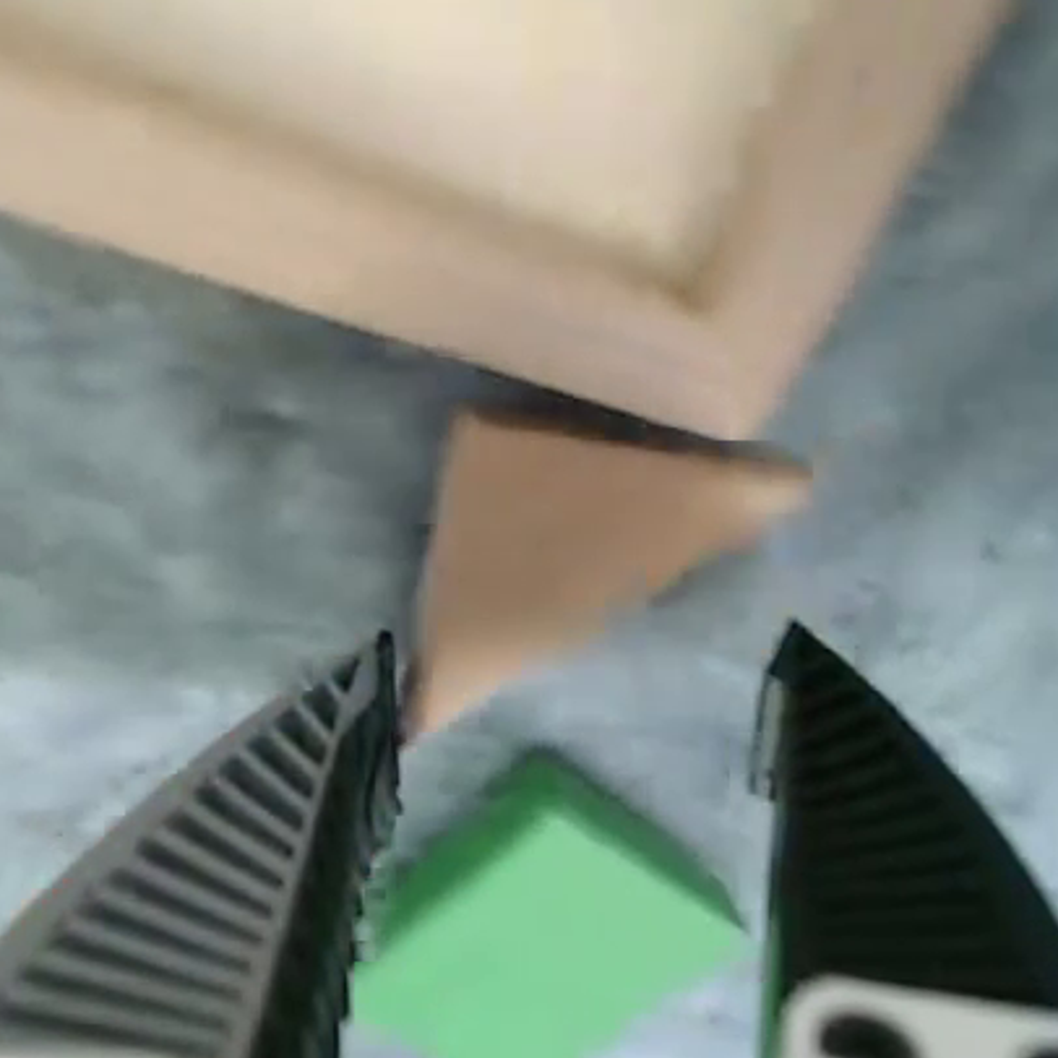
Operator: In this image, which is closer: the wooden tray at pixel (x=467, y=134) or the green square at pixel (x=538, y=929)? Answer in a sentence.
Robot: The closer one is the wooden tray.
Operator: How far is the tan triangle at pixel (x=574, y=538) from the green square at pixel (x=538, y=929)? A rough figure will do. Answer in a sentence.
Robot: They're about 2 inches apart.
Operator: check: width of the green square at pixel (x=538, y=929) < 3.8 inches? Yes or no?
Robot: yes
